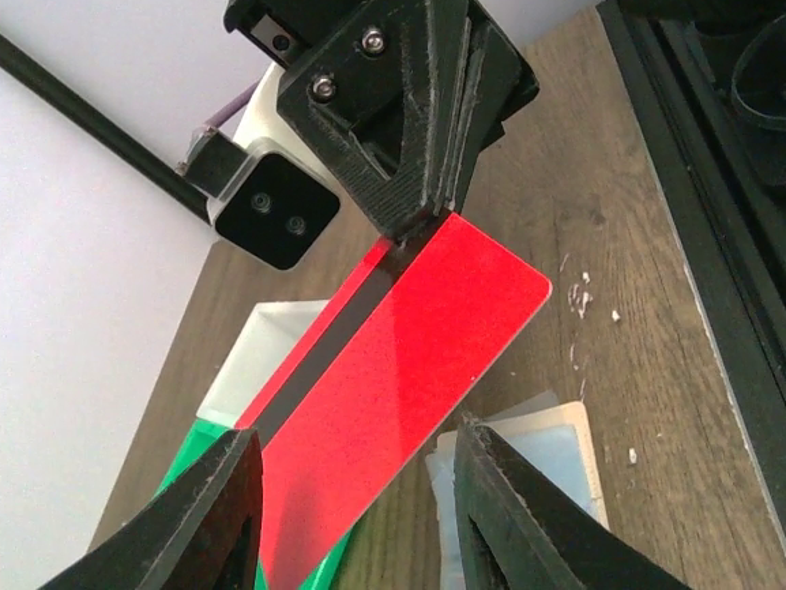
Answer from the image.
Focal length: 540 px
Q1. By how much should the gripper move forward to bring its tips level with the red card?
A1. 27 mm

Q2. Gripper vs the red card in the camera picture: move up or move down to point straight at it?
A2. Up

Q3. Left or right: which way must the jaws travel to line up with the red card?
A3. Right

